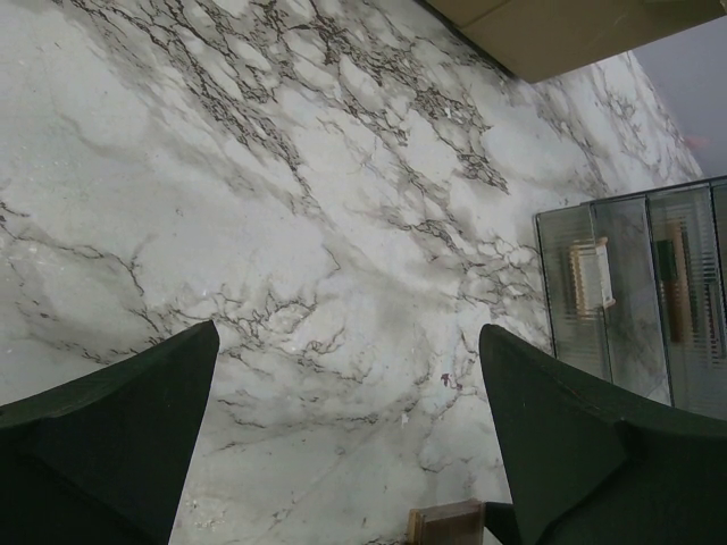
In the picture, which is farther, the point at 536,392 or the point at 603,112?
the point at 603,112

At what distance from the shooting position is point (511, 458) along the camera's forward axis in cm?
11.8

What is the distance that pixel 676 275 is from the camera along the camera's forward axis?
1.371 feet

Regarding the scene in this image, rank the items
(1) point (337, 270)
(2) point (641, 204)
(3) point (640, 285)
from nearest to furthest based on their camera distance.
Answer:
1. (1) point (337, 270)
2. (2) point (641, 204)
3. (3) point (640, 285)

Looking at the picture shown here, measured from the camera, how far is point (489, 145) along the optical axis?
0.364m

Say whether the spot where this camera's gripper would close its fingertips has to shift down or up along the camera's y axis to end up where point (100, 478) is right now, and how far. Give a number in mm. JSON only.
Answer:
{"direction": "down", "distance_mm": 20}

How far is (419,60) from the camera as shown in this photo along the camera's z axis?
31.6 centimetres

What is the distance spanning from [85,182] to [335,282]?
5.17 inches

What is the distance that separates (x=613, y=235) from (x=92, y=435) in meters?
0.506

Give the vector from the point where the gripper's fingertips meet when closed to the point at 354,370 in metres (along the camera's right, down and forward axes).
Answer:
(-0.001, 0.036, 0.115)

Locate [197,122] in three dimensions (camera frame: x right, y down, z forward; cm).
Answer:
(-8.1, -7.5, 21.2)

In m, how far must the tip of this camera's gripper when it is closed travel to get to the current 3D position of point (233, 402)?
0.098

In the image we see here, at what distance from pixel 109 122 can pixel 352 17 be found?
0.547 feet

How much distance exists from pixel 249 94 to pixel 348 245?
0.098 meters

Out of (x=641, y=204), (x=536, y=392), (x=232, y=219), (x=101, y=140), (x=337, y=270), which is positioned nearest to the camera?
(x=536, y=392)

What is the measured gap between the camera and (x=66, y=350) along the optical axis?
17.3 cm

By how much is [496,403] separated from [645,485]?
69 millimetres

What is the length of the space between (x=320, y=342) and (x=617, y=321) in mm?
398

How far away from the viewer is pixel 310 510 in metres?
0.239

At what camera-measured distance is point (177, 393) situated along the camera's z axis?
0.389ft

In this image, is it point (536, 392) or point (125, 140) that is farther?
point (125, 140)

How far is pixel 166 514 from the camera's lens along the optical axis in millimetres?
112

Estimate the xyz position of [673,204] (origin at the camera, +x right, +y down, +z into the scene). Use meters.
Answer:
(0.284, -0.068, 0.409)

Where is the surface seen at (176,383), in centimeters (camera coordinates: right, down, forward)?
(-5.1, 2.8, 11.8)

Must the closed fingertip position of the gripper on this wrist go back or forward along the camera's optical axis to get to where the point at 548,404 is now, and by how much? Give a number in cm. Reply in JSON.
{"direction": "back", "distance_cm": 5.5}

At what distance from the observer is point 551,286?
0.403 meters

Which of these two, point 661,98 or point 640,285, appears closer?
point 640,285
